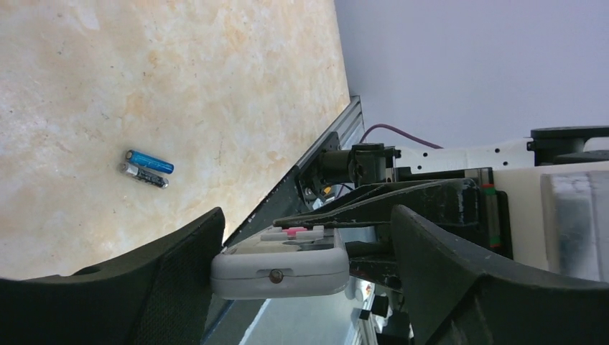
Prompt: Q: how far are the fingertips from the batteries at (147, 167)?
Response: Looks like 18.6 cm.

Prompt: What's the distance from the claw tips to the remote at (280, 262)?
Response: 3.9 cm from the fingertips.

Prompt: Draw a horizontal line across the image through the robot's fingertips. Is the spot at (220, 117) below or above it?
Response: The spot at (220, 117) appears above the robot's fingertips in the image.

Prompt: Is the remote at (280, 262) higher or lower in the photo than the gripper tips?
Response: In the photo, the remote at (280, 262) appears lower than the gripper tips.

